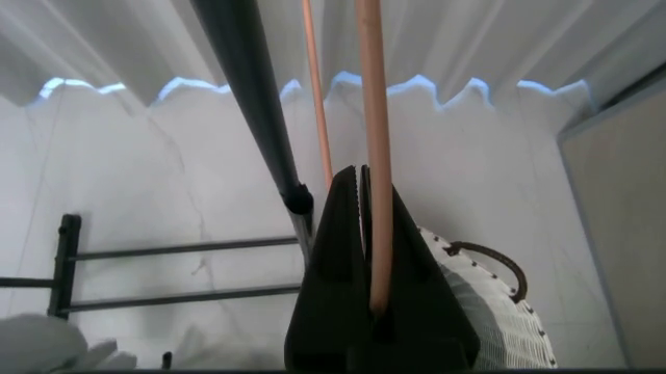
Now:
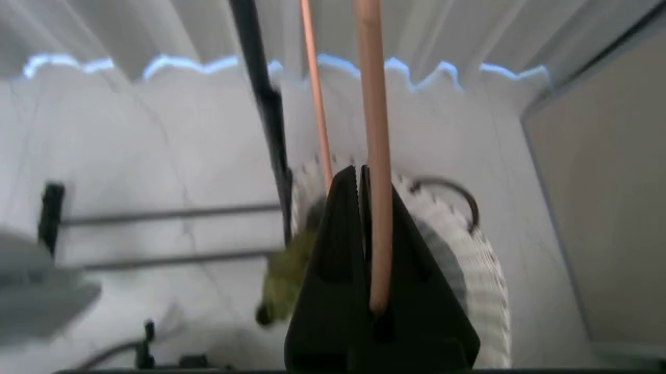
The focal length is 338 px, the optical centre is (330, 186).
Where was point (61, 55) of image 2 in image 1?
[76, 79]
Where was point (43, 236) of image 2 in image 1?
[59, 270]
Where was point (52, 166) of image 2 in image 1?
[69, 195]
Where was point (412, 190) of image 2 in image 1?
[448, 250]
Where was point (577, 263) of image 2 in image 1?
[620, 301]
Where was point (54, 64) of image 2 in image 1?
[69, 85]
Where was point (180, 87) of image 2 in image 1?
[195, 110]
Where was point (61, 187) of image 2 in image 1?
[78, 217]
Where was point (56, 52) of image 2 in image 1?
[71, 78]
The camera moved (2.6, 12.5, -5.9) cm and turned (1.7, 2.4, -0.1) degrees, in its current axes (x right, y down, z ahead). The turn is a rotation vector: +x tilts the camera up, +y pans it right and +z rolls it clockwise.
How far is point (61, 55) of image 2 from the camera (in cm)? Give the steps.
In image 1: (76, 79)
Lens distortion: small
With the camera's turn undone = (76, 79) rotated by (-1.7, -2.4, 0.1) degrees = (56, 86)
Parallax in y = 86 - 55 = 31 px
Pixels from centre = 86 - 186 = -100 px
Depth = (focal length · move down - pixels from centre · move ahead) / parallax = (338 · 12.5 - (-100) · (-5.9)) / 31 = (4225 - 590) / 31 = 3635 / 31 = 117.3 cm
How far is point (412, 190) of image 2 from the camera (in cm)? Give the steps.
In image 1: (448, 250)
Lens distortion: small
With the camera's turn undone = (448, 250) rotated by (-1.7, -2.4, 0.1) degrees = (433, 260)
Parallax in y = 260 - 190 = 70 px
Pixels from centre = 260 - 186 = 74 px
Depth = (focal length · move down - pixels from centre · move ahead) / parallax = (338 · 12.5 - 74 · (-5.9)) / 70 = (4225 - (-436.6)) / 70 = 4661.6 / 70 = 66.6 cm
